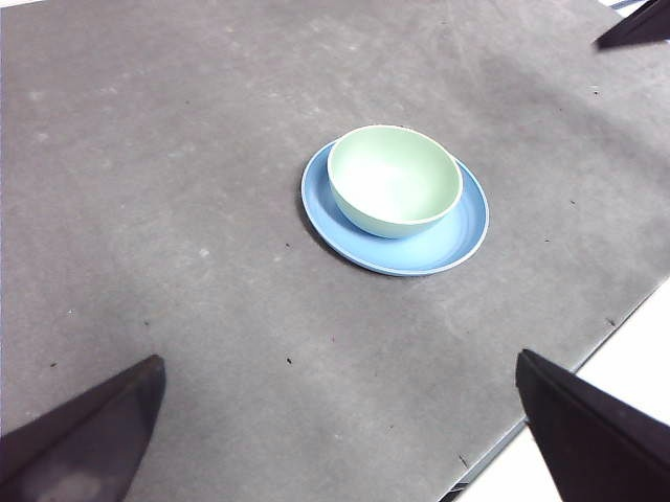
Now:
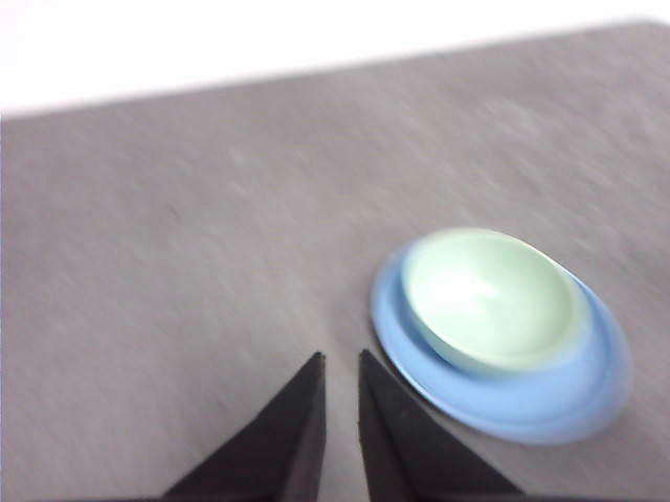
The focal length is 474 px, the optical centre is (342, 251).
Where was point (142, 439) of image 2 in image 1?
out of view
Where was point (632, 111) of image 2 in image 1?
[442, 23]
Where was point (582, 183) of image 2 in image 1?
[397, 100]
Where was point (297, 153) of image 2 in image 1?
[111, 89]
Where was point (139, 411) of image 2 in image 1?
out of view
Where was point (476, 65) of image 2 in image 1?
out of view
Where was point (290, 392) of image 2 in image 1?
on the gripper
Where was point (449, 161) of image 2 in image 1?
[275, 87]
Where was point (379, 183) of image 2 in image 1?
[206, 117]
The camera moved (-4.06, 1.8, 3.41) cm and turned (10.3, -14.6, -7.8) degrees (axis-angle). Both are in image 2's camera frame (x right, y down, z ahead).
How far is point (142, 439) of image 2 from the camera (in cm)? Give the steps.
In image 1: out of view, so can't triangulate
Estimated depth ≈ 34.7 cm
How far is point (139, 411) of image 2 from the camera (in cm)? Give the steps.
In image 1: out of view, so can't triangulate
Estimated depth ≈ 36.2 cm
